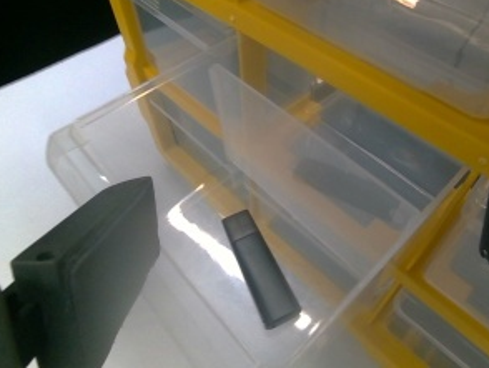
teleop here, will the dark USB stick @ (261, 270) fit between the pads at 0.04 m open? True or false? true
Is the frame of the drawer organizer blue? No, the frame of the organizer is yellow.
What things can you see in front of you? I can see a yellow-framed organizer with clear drawers, a dark USB stick in an open drawer, a white surface, and part of my dark gripper.
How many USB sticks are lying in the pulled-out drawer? There is one USB stick in the pulled-out drawer.
